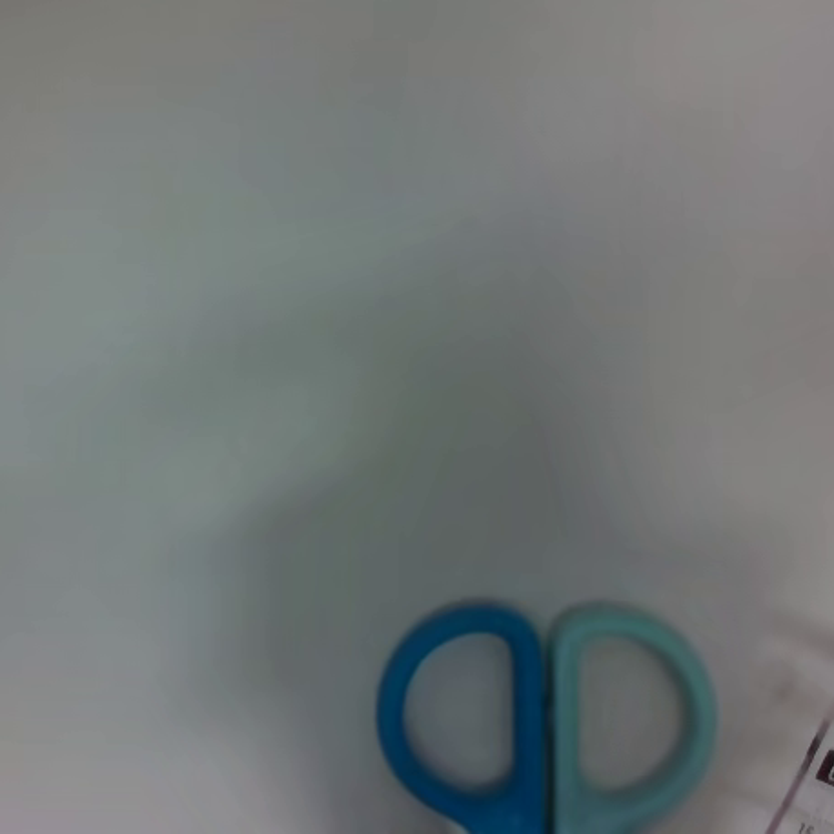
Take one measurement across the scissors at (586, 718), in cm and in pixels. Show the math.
Actual size ≈ 5.4 cm
Edges: (377, 718), (716, 718)
Apparent size = 716 - 377 = 339 px
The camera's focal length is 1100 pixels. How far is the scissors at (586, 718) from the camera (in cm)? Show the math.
Depth = focal length · actual size / apparent size = 1100 · 5.4 / 339 = 17.5 cm
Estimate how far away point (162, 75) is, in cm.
18.4
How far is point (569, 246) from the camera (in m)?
0.18
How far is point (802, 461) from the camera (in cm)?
17.7
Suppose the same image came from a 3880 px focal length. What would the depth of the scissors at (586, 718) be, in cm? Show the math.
Depth = focal length · actual size / apparent size = 3880 · 5.4 / 339 = 61.8 cm
